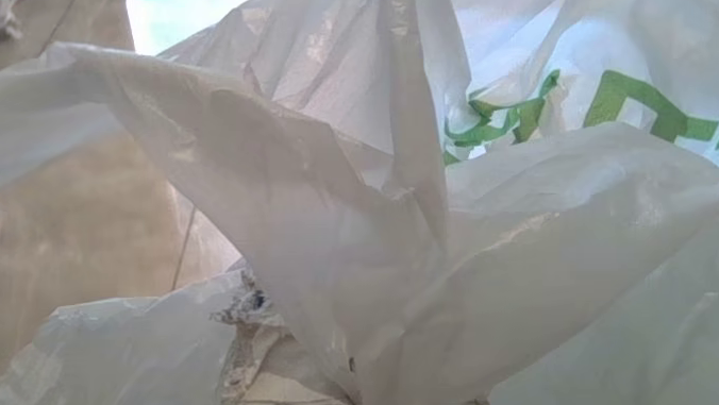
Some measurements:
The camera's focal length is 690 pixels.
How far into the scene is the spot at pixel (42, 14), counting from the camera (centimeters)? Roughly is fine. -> 151 cm
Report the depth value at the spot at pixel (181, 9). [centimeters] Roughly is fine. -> 155 cm
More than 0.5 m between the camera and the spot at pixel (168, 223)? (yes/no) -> yes
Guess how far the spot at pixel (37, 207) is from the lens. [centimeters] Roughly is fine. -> 106 cm
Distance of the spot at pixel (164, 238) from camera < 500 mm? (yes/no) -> no
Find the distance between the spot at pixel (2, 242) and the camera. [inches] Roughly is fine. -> 39 in
